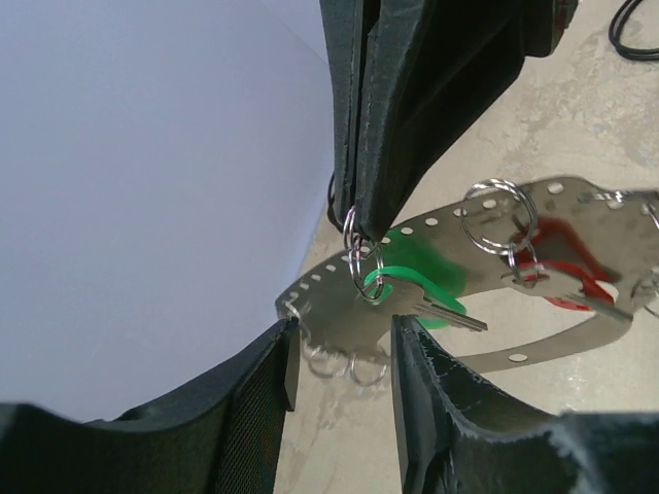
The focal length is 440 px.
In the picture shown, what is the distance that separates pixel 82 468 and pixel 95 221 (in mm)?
685

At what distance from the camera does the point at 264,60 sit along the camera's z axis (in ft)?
2.786

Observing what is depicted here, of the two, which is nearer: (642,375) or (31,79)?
(642,375)

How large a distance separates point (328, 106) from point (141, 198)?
43.2 centimetres

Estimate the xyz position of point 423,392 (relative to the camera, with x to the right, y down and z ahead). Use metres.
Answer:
(0.019, 0.029, 0.086)

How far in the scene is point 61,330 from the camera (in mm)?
615

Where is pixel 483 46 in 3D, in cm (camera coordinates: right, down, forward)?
(4.5, -5.8, 12.5)

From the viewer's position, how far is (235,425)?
7.6 cm

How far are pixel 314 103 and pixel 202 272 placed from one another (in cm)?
41.6

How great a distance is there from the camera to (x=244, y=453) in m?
0.082

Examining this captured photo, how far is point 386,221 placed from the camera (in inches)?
5.38

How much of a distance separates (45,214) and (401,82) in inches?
25.27

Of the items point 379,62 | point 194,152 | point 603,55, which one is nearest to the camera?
point 379,62

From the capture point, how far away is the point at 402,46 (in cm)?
10.8

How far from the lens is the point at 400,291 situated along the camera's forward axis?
0.156m

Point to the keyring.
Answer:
[587, 196]

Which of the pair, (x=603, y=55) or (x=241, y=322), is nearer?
(x=603, y=55)

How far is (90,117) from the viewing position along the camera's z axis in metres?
0.663
